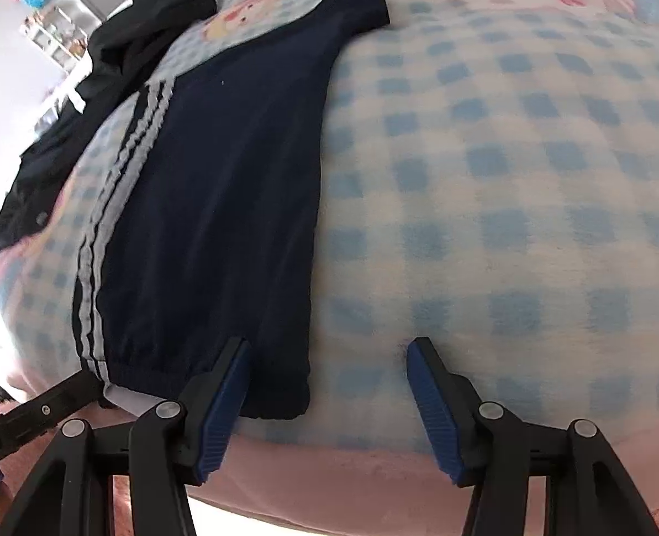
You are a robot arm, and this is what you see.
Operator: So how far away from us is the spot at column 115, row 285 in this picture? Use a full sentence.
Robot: The camera's distance to the spot at column 115, row 285 comes out to 6.0 inches.
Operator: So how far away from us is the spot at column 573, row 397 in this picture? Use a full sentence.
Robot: The camera's distance to the spot at column 573, row 397 comes out to 3.0 inches.
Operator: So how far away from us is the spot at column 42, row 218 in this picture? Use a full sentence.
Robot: The camera's distance to the spot at column 42, row 218 comes out to 9.9 inches.
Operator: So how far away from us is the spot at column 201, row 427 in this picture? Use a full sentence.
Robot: The camera's distance to the spot at column 201, row 427 comes out to 2.7 inches.
